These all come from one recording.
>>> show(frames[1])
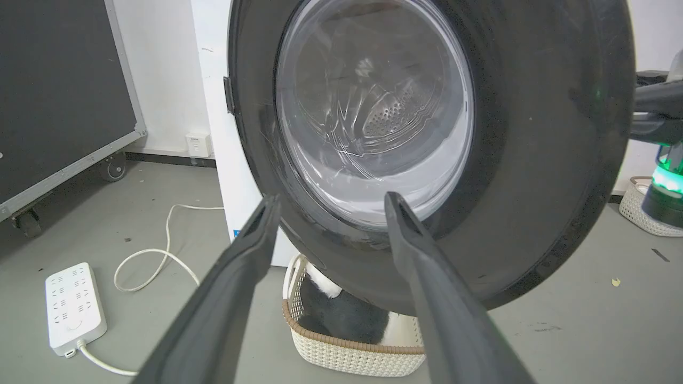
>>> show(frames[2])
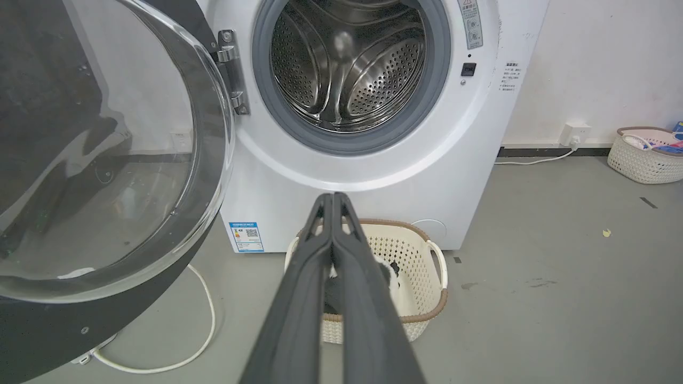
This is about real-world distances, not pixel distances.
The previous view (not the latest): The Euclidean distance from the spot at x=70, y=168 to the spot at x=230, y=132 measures 73.1 centimetres.
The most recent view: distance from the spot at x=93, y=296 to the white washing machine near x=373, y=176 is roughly 47.4 centimetres
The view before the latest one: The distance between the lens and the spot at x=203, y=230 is 83.8 centimetres.
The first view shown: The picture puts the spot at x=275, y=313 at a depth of 60.6 centimetres.
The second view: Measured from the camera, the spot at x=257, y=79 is 46.2 centimetres away.
